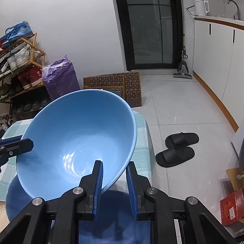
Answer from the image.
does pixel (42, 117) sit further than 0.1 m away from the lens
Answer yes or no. Yes.
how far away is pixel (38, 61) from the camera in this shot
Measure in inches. 36.2 in.
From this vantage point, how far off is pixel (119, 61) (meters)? 1.055 m.
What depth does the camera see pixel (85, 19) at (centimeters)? 78.6 cm.
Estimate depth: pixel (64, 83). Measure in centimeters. 91.9 cm.
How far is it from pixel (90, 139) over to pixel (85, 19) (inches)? 40.4 in.
